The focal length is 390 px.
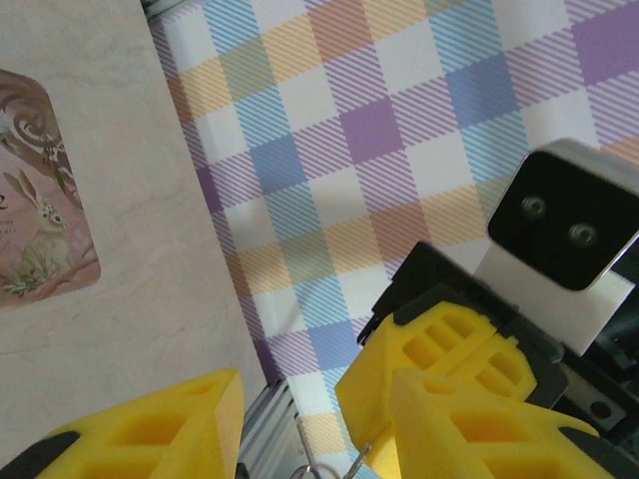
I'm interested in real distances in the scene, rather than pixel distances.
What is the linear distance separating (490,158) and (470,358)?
1.851ft

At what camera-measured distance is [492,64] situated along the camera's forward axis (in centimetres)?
58.8

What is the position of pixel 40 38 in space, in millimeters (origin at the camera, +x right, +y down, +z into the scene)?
(-312, -231, 443)

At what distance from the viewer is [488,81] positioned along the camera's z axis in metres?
0.59

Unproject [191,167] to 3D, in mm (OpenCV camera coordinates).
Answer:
(-208, -125, 664)

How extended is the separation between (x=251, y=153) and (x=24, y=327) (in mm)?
465

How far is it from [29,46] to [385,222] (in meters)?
0.53

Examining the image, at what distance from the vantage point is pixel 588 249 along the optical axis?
0.13m

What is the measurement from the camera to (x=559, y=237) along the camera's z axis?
0.448 ft

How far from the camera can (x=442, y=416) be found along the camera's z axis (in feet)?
0.22

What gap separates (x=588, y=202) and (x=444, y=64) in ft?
1.83

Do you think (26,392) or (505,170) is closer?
(26,392)

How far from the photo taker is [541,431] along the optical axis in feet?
0.20

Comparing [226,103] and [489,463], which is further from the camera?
[226,103]

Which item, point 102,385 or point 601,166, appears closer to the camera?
point 601,166

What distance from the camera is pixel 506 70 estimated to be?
584 millimetres

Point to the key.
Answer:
(360, 462)

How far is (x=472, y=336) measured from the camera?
13.1 centimetres
